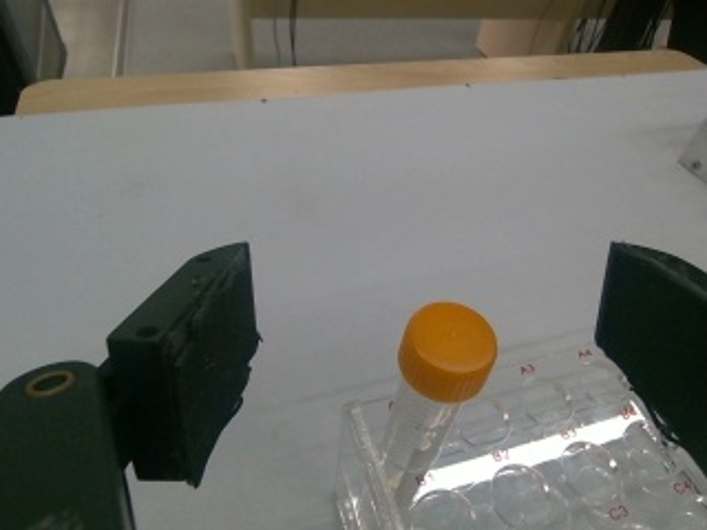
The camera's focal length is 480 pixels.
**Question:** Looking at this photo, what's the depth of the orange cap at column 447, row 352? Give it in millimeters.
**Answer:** about 101 mm

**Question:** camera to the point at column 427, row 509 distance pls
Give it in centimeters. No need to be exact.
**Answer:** about 13 cm

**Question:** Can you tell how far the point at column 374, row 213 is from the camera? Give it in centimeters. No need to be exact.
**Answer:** about 32 cm

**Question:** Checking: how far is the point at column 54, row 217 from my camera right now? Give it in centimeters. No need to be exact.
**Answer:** about 29 cm

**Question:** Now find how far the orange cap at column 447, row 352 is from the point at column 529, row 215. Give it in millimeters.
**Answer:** about 254 mm

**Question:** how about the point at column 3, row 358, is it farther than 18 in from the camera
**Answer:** no

